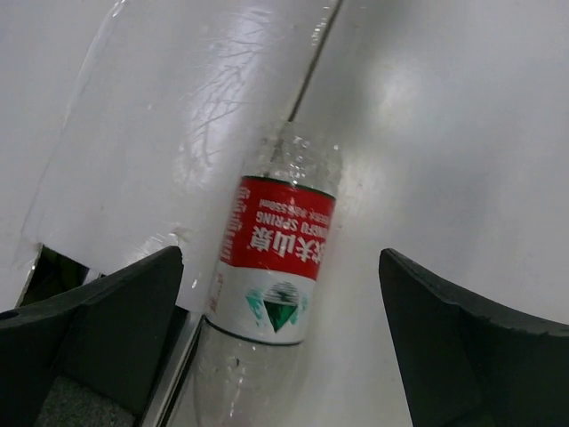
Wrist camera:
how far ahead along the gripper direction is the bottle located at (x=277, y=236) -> Roughly 1.3 inches.
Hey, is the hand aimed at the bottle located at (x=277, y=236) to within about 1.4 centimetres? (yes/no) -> No.
